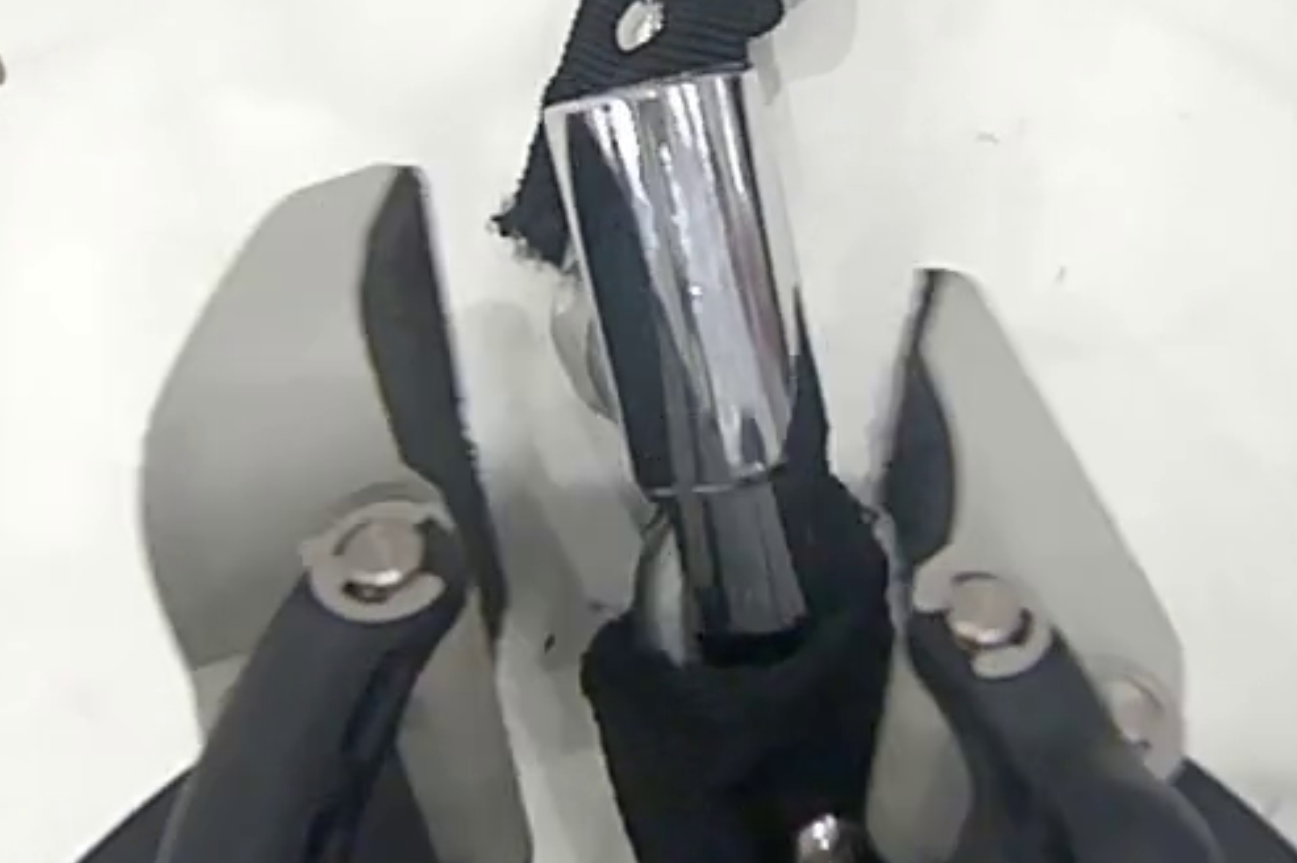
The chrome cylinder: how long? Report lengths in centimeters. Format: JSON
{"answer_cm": 4.8}
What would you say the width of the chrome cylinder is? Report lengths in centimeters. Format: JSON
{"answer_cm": 1.8}
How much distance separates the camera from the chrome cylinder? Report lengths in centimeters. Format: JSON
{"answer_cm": 10.6}
